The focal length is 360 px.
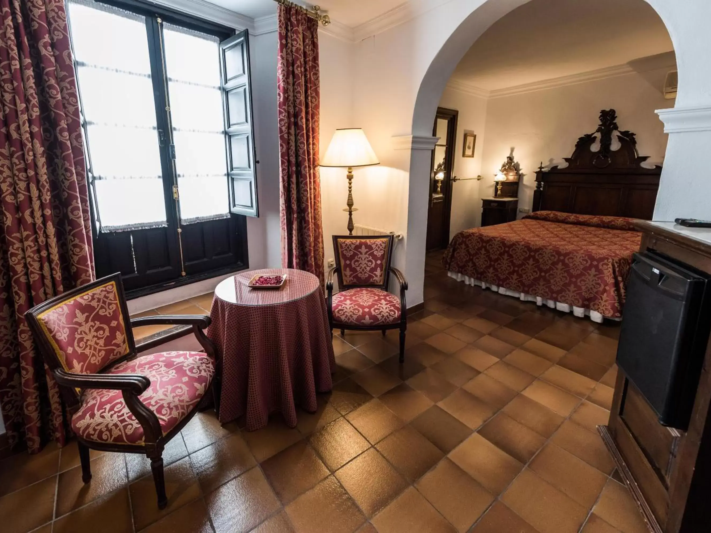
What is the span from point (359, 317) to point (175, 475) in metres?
1.27

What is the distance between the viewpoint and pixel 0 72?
1581mm

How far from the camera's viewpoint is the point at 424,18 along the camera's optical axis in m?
2.64

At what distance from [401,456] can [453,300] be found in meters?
2.21

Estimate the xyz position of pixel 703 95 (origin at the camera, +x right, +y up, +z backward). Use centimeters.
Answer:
(138, 68, -135)

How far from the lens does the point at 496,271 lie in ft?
12.5

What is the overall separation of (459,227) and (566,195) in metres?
1.68

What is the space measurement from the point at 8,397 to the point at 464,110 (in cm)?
605

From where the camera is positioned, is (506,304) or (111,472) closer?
(111,472)

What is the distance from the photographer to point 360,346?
275 centimetres

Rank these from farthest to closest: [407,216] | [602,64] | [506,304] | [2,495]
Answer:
[602,64] > [506,304] > [407,216] > [2,495]

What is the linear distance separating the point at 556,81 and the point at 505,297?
3.56m

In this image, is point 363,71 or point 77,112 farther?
point 363,71

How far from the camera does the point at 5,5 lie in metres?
1.57

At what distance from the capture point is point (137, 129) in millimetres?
3014

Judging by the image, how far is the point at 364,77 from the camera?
3241mm

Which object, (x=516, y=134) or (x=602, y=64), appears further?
(x=516, y=134)

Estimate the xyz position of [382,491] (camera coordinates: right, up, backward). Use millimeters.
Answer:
(121, -969, -1536)

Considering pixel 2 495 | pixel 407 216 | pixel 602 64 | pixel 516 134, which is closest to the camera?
pixel 2 495

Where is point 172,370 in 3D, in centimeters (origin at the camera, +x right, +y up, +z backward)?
(-83, -47, -166)

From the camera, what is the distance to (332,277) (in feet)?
10.4

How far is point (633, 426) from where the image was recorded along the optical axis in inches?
60.8

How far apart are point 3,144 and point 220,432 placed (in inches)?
64.0
